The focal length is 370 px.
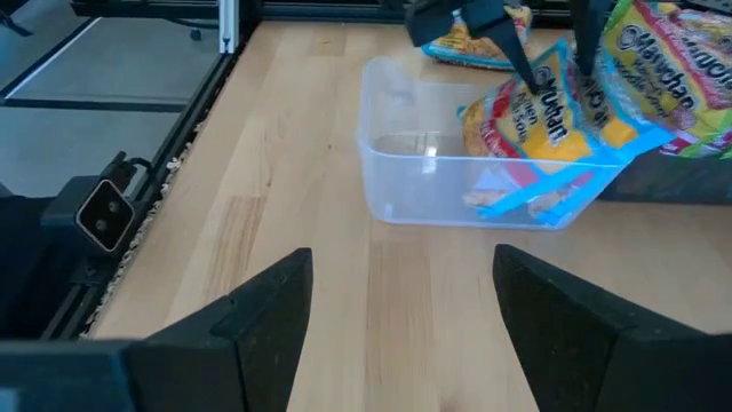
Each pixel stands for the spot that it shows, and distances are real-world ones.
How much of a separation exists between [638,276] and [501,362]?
5.48 inches

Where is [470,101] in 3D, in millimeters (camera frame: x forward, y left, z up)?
(385, -109, 108)

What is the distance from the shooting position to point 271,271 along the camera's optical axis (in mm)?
87

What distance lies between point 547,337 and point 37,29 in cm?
334.1

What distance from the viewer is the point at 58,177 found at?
1483 millimetres

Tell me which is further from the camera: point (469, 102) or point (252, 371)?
point (469, 102)

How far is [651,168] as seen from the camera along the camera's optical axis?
0.999ft

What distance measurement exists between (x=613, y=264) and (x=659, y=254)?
44mm

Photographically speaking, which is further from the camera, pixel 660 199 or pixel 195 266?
pixel 660 199

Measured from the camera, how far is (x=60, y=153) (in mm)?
1581

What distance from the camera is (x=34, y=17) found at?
8.083ft

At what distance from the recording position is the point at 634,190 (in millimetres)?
323

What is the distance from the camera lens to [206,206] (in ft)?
1.084

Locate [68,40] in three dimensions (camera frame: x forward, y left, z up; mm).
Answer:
(2274, 1843, 1019)

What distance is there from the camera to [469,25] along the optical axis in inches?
10.37

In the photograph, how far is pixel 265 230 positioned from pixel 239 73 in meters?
0.269

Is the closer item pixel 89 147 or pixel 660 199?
pixel 660 199
